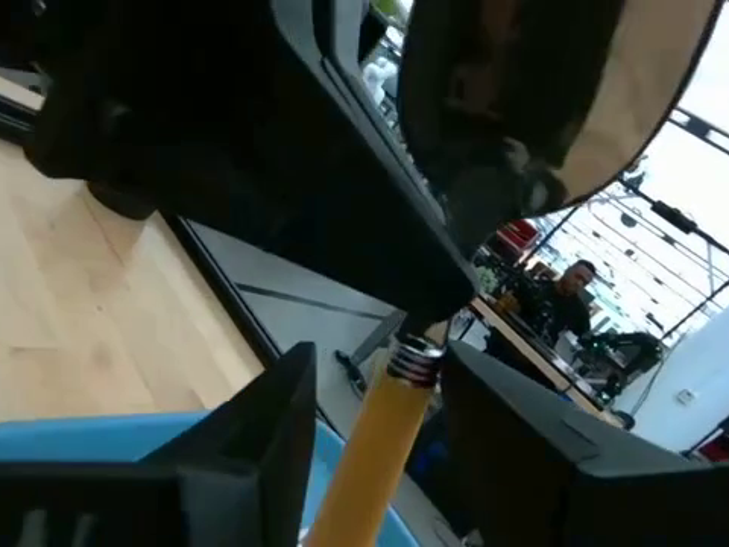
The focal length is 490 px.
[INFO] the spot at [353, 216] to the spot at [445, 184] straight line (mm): 23
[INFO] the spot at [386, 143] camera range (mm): 88
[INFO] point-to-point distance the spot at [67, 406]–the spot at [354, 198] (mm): 296
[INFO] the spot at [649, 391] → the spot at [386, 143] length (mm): 3625
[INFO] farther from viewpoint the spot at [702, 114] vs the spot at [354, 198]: spot at [702, 114]
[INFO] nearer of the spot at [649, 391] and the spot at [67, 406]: spot at [67, 406]
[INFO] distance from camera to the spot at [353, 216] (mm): 89
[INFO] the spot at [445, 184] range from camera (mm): 100
